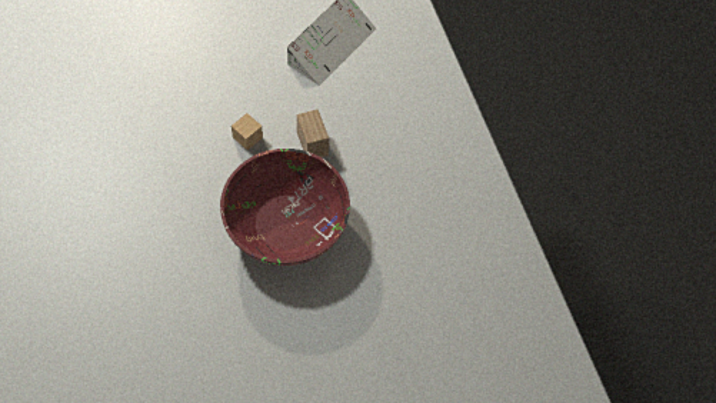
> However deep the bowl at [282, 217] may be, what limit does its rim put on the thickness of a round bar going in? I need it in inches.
5.2
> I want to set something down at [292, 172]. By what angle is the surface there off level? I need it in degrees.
49
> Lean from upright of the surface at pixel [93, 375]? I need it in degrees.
90
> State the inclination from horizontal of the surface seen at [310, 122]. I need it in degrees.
0
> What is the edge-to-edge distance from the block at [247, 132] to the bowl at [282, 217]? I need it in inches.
1.6
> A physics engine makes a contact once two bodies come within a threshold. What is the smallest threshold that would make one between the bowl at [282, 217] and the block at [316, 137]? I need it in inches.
0.6
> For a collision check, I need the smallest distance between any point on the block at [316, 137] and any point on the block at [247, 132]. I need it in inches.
1.6
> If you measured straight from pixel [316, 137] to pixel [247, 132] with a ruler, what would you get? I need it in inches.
3.2
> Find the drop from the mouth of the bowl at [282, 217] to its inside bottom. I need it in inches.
1.7
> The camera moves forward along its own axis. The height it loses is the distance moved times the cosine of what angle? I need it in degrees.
29
